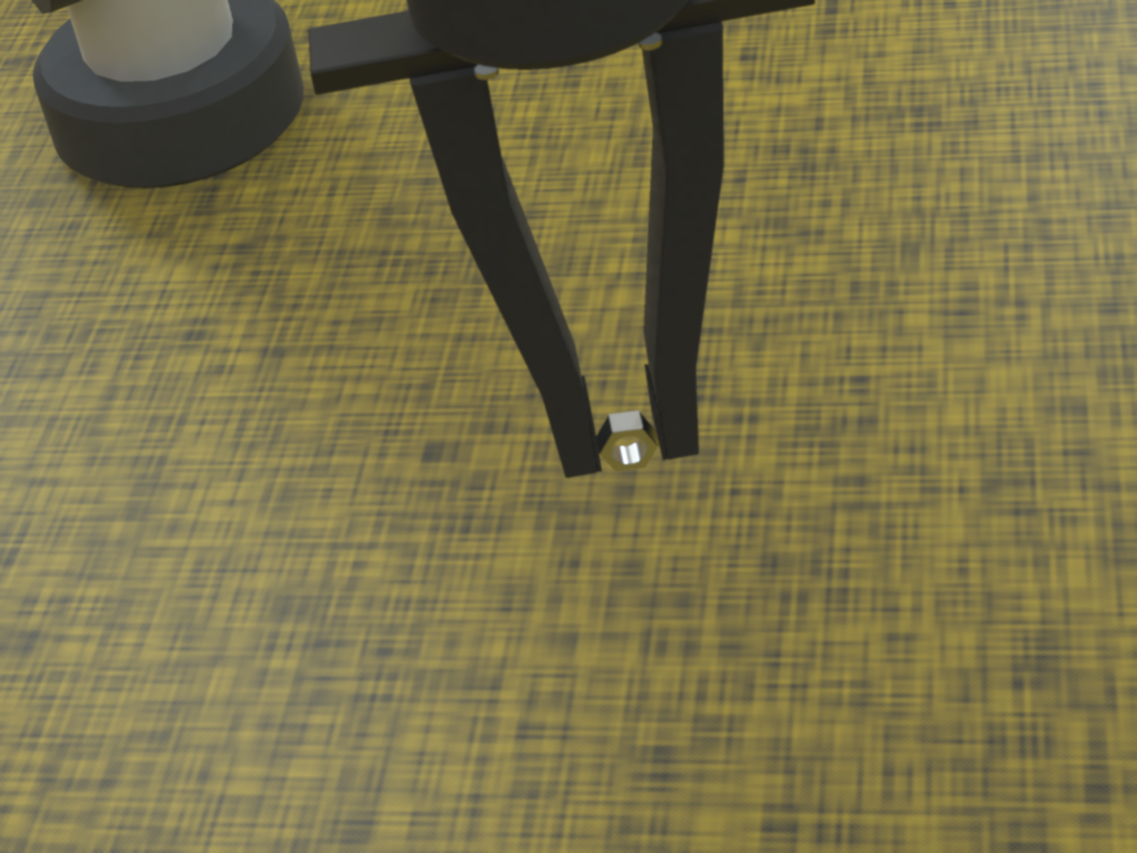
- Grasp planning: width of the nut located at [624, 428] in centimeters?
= 1.4
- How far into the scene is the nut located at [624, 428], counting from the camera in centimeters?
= 56.1
